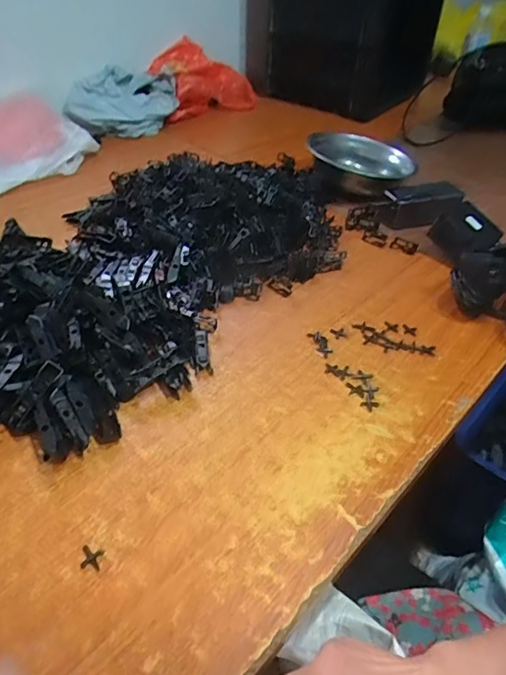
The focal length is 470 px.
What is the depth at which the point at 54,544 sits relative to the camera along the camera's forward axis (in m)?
0.382

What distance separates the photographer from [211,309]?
0.614 meters

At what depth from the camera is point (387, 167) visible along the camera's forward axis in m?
0.987

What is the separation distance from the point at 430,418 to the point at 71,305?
0.418 meters

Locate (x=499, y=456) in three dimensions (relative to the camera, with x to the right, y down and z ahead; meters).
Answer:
(0.504, 0.242, 0.957)

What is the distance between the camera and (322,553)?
0.382m

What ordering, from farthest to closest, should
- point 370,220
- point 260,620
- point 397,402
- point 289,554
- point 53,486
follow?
point 370,220, point 397,402, point 53,486, point 289,554, point 260,620

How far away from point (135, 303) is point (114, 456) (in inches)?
8.05

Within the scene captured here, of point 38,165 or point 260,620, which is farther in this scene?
point 38,165

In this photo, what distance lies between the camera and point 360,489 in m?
0.428

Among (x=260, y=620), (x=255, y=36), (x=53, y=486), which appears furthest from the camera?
(x=255, y=36)

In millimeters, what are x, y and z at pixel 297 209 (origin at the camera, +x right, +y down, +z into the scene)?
(74, -212, 776)

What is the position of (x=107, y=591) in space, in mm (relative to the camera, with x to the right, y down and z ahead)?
(-111, 193, 356)

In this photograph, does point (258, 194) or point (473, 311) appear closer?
point (473, 311)

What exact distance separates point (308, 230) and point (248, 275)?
0.541ft

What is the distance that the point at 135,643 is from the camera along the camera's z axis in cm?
33.2

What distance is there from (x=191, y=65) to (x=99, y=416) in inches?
43.39

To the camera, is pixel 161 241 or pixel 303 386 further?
pixel 161 241

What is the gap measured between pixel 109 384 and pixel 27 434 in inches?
3.56

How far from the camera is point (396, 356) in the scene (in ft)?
1.847

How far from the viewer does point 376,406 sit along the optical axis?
0.501 m

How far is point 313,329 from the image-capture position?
591 mm

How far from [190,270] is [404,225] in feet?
1.333
